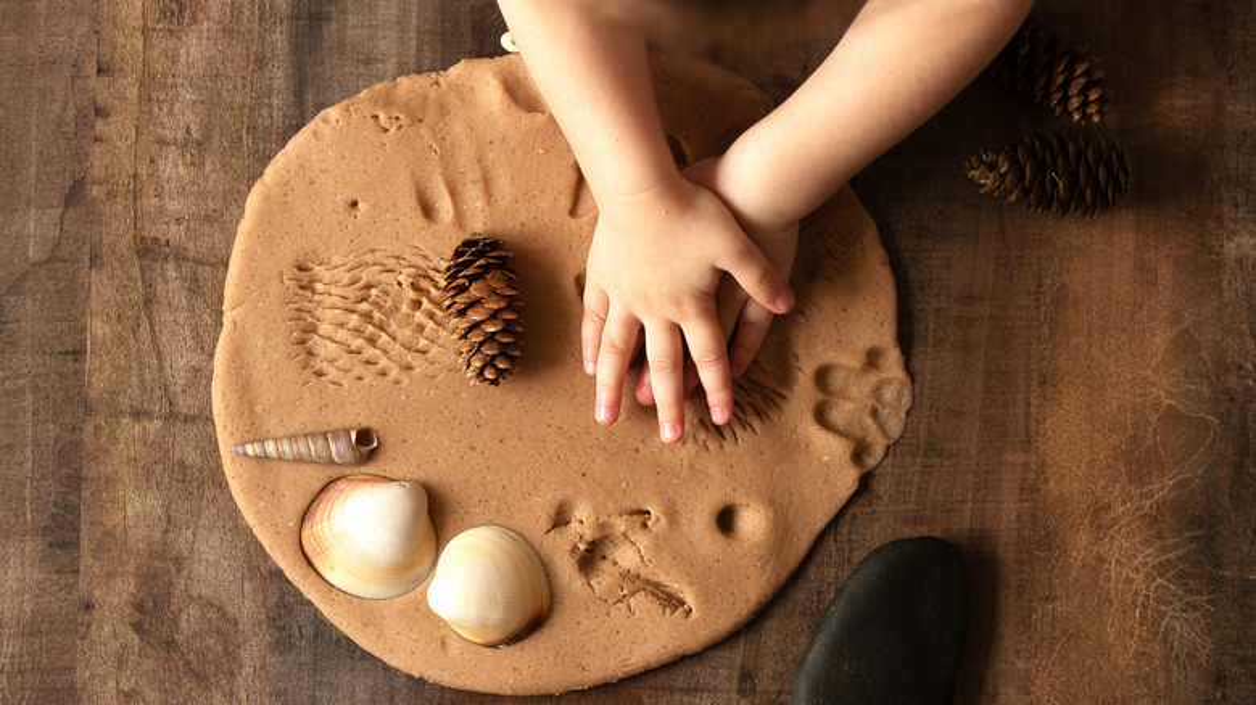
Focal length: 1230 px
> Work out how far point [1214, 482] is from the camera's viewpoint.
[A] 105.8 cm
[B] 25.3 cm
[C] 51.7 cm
[C]
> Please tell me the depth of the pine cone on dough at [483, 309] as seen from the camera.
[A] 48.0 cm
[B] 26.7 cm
[A]
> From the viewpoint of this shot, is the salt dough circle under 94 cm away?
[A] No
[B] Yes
[B]
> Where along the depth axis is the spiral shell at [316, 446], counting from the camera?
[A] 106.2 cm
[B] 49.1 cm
[B]
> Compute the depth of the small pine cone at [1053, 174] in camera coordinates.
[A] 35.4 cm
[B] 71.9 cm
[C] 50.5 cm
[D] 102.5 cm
[C]
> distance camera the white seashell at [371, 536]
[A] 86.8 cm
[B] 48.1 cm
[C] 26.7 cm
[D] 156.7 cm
[B]
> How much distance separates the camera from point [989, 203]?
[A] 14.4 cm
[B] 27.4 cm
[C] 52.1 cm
[C]
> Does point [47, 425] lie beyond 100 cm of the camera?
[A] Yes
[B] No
[B]
